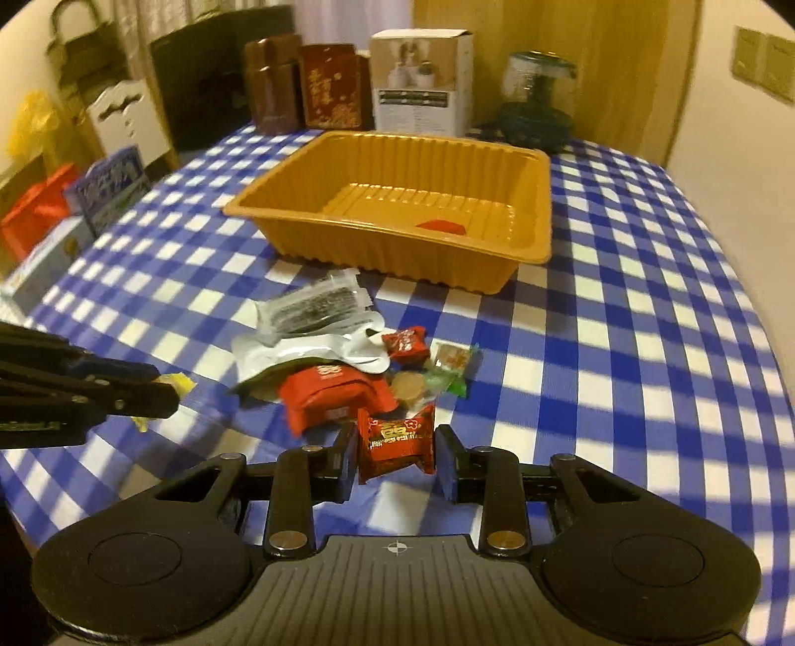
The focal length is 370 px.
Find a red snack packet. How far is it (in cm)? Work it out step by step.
Position in the image: (321, 393)
Opposite edges: (285, 406), (385, 380)
Apparent span = √((385 - 285)² + (406 - 380)²) = 103 px
True span ≈ 6.4 cm
Distance = focal length · true span / apparent span = 370 · 6.4 / 103 = 23.0 cm
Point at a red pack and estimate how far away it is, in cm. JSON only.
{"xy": [393, 445], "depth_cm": 13.4}
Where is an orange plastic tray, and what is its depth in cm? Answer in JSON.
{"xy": [349, 200], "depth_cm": 40.9}
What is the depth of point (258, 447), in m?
0.216
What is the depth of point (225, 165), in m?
0.506
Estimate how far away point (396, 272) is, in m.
0.307
